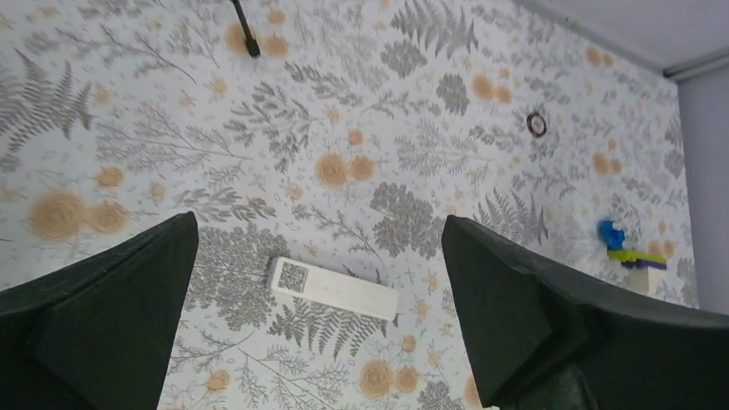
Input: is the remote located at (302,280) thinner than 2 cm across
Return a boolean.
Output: false
